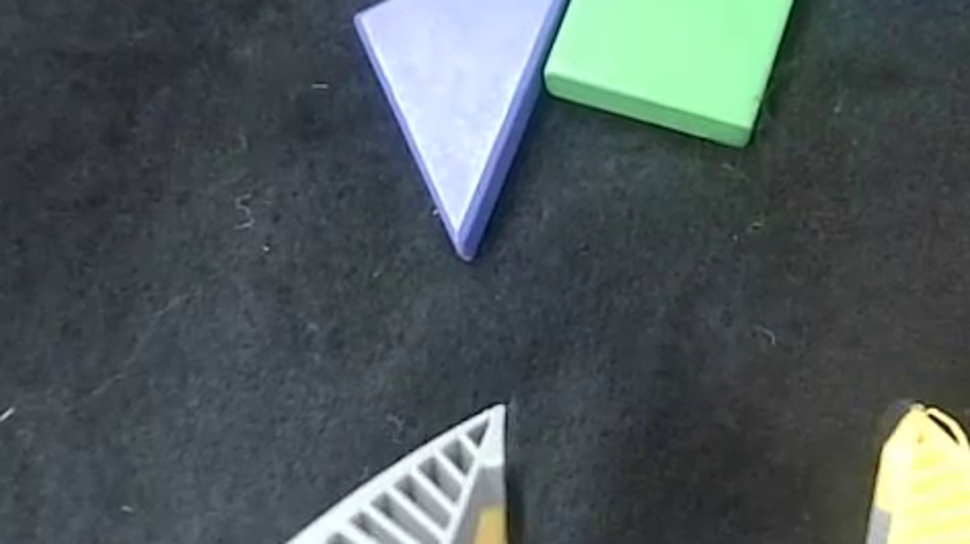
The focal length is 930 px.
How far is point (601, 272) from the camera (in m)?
0.16
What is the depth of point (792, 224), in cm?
16.2
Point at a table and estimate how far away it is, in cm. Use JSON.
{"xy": [132, 425], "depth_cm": 16.4}
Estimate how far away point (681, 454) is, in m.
0.16
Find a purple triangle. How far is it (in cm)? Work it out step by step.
Position in the image: (457, 64)
Edge pixels: (356, 22), (539, 84)
Size in pixels = sqrt((539 - 356)^2 + (84 - 22)^2) = 193 px
Real size ≈ 3.5 cm
Depth = focal length * real size / size in pixels = 930 * 3.5 / 193 = 16.9 cm
